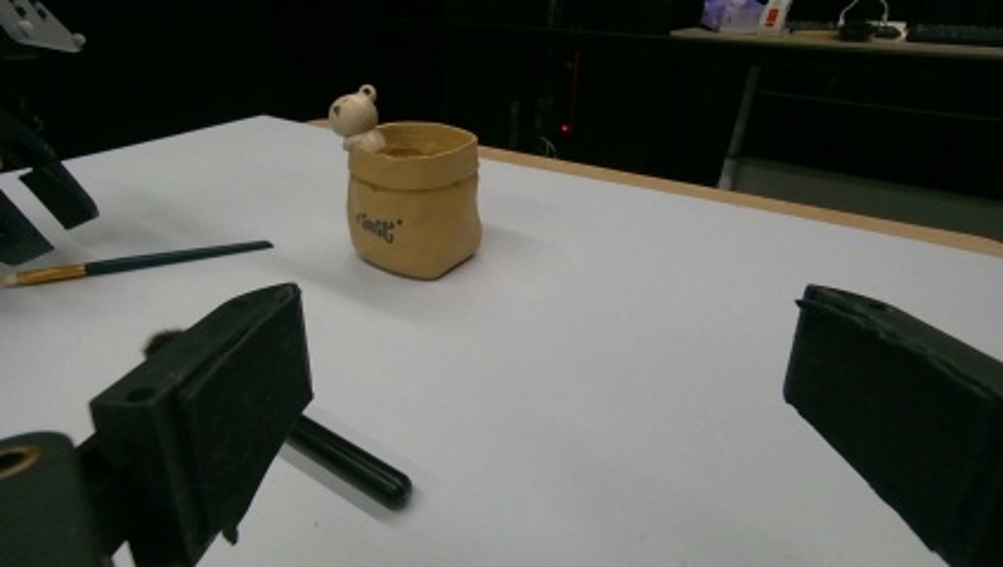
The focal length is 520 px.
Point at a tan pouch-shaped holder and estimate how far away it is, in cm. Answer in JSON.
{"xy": [412, 183], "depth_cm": 27.8}
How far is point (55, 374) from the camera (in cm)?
23.7
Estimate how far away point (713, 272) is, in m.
0.32
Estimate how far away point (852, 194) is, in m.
1.42
